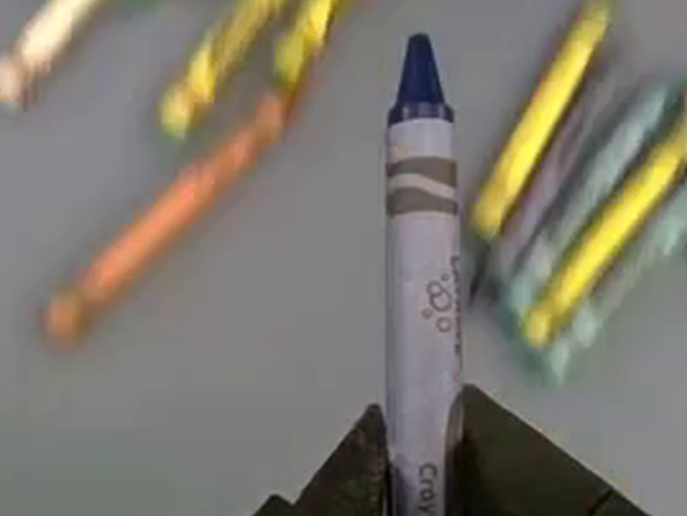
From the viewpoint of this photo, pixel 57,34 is 0.20 m away.
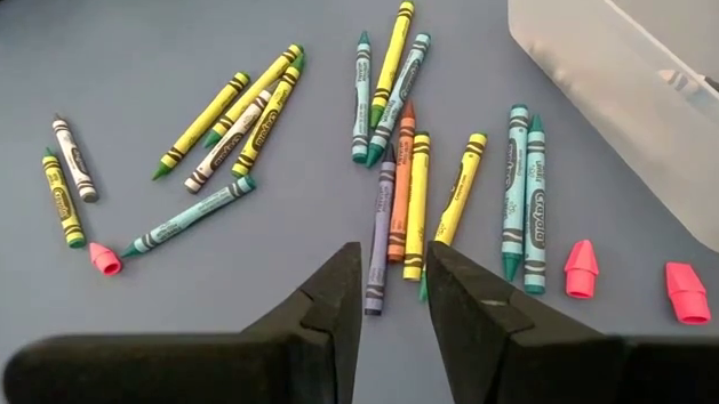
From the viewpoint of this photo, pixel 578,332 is 0.06 m away.
